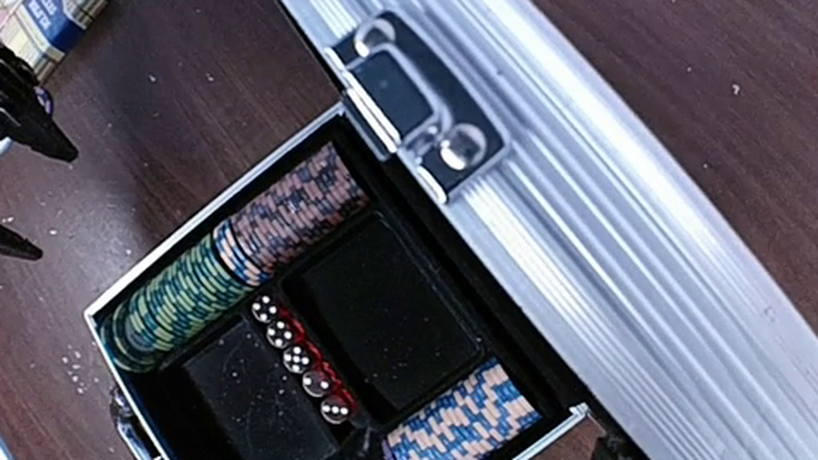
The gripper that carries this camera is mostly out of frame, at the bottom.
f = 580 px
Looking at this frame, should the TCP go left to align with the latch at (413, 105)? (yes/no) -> yes
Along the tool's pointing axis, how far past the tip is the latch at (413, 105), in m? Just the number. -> 0.017
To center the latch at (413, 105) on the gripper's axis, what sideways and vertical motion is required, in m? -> left by 0.012, up by 0.058
